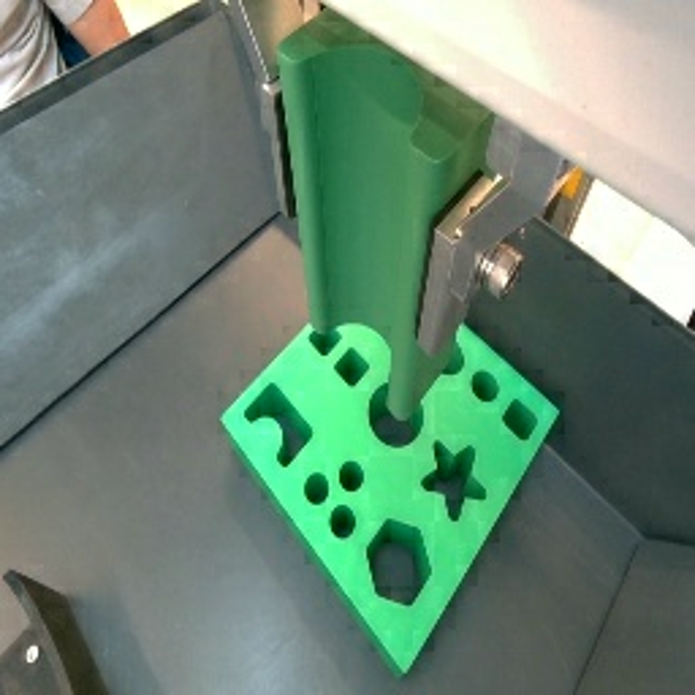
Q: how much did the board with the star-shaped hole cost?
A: i can't tell its price from a photo.
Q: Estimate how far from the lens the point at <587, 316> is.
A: Roughly 14 inches from the viewpoint.
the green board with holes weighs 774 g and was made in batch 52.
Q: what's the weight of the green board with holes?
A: it weighs 774 g.
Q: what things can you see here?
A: a green board with shaped holes, a dark green gripped piece, metal gripper jaws, a bolt, a grey bin, part of a person
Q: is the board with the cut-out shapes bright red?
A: no, it's bright green.
